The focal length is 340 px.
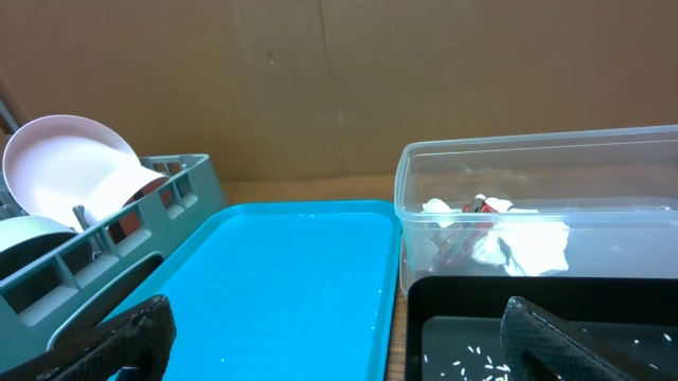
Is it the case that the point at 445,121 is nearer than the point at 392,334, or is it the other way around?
the point at 392,334

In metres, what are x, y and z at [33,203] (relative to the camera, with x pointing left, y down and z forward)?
(0.402, 0.020, 0.452)

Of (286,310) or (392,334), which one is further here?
(286,310)

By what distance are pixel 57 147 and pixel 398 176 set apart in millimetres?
502

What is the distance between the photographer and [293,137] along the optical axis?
639mm

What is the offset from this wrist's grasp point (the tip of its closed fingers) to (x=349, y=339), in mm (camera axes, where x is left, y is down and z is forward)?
(-12, 101, 214)

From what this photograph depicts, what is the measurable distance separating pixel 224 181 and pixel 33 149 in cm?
31.5

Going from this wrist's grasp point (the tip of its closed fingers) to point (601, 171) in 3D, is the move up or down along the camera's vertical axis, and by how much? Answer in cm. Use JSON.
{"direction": "up", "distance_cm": 5.5}

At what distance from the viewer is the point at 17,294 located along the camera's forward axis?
0.313 m

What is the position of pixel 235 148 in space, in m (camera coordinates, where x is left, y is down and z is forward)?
(0.199, -0.080, 0.682)

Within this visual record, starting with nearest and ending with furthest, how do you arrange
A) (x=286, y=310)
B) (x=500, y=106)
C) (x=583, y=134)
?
(x=286, y=310) < (x=583, y=134) < (x=500, y=106)

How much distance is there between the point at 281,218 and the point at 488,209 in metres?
0.294

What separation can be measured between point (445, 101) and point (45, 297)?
566 mm

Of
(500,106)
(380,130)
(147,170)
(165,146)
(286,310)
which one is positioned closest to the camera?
(286,310)

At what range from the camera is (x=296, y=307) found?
354 millimetres

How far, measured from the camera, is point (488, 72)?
0.514 metres

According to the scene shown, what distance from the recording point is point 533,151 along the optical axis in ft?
1.359

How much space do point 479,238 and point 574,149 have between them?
0.221 meters

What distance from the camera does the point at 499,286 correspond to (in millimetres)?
294

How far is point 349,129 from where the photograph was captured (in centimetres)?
60.8

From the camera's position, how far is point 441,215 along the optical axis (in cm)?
28.2

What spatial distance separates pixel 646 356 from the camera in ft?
0.830

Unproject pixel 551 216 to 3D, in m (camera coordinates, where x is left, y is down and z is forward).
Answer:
(-0.165, 0.021, 0.262)

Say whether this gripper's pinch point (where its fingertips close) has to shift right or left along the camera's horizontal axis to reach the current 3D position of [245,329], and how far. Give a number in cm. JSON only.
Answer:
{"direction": "left", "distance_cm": 8.9}

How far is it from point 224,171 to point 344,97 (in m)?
0.306

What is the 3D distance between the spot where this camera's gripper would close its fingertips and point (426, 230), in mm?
210

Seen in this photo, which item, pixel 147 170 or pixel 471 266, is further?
pixel 147 170
